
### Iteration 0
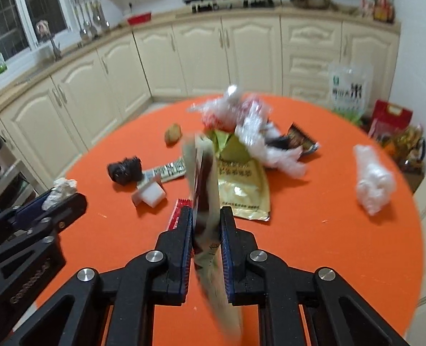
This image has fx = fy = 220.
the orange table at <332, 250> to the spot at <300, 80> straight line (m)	1.47

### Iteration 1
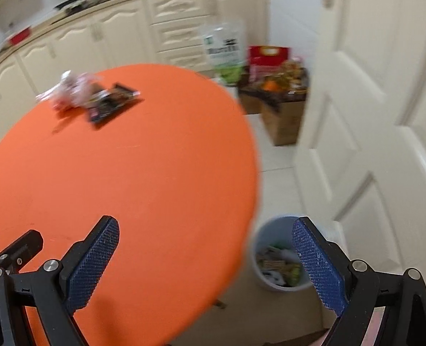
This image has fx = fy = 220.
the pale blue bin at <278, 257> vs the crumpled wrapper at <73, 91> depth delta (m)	0.45
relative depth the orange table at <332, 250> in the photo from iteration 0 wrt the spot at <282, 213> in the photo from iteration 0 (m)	-0.04
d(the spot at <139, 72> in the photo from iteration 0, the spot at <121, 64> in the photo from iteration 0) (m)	0.25
